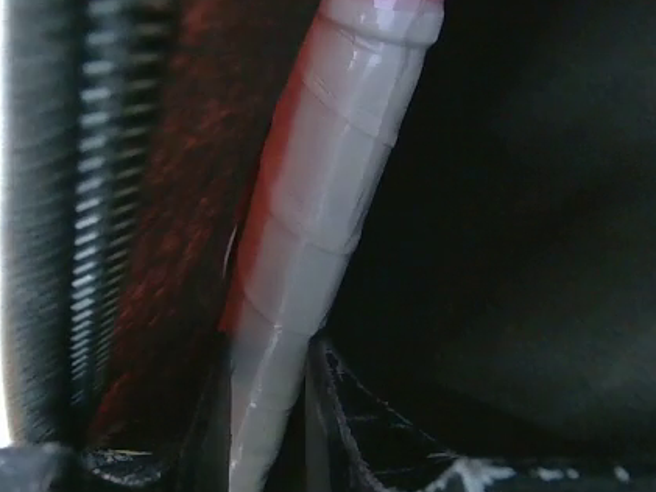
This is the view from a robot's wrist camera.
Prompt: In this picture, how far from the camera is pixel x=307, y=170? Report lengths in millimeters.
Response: It's 109 millimeters away.

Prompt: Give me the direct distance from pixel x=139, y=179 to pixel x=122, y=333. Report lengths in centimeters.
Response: Best guess: 2.7 centimeters.

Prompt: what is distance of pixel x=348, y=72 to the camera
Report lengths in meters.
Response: Maybe 0.100 meters.

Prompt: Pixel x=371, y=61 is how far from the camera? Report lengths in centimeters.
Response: Maybe 9.9 centimeters.

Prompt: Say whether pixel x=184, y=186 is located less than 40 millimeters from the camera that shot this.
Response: No

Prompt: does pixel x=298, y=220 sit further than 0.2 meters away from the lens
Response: No

